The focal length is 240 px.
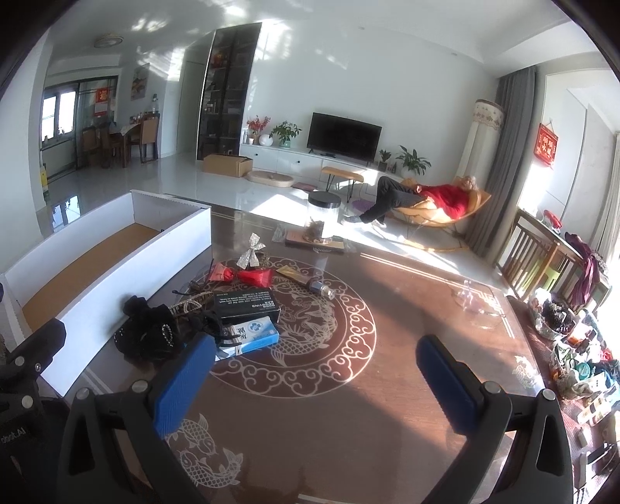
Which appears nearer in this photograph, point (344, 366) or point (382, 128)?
point (344, 366)

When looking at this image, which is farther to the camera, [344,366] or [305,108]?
[305,108]

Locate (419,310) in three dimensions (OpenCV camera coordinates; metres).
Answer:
(0.232, 0.097, 0.484)

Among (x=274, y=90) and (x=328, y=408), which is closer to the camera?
(x=328, y=408)

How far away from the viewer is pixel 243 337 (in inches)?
12.91

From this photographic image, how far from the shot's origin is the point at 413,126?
2.36 metres

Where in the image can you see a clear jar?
(324, 216)

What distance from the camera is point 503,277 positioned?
1.86 meters

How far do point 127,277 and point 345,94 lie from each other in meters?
3.08

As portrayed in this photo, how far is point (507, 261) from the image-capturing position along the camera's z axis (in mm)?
1855

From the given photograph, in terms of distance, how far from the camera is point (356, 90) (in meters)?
2.32

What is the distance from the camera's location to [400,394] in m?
0.31

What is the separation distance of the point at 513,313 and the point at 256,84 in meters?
3.60

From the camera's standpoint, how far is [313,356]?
0.35m

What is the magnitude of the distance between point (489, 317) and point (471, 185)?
1.88 m

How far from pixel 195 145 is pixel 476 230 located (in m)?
4.75

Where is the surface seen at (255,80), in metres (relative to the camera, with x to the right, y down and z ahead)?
(-0.812, -2.574, 2.483)

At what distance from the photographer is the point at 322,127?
103.25 inches
